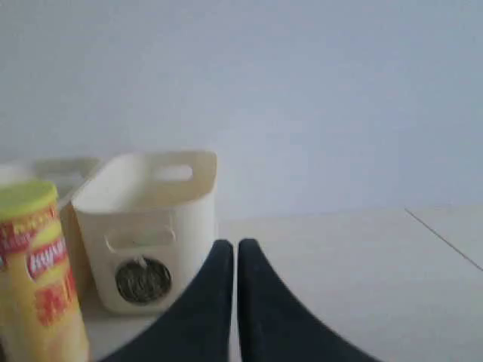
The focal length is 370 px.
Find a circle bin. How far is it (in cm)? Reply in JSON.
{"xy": [151, 225], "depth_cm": 43.1}
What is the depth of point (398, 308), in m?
0.451
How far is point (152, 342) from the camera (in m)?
0.064
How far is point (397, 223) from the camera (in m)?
0.663
